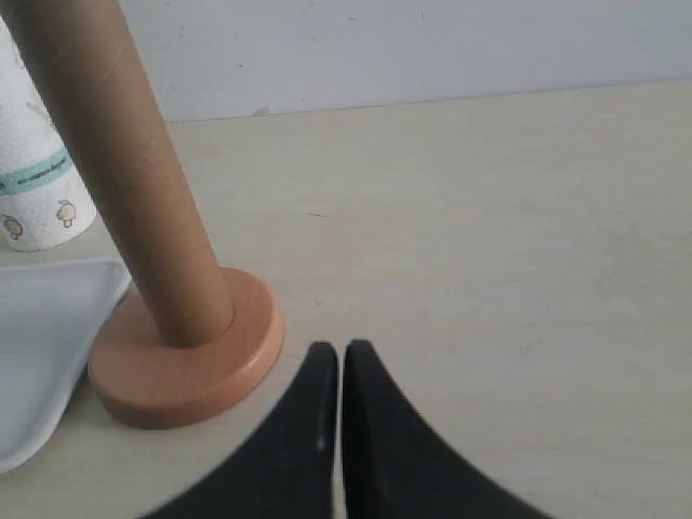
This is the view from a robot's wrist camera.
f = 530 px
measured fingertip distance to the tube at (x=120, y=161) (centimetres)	18.8
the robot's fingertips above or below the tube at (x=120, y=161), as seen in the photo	below
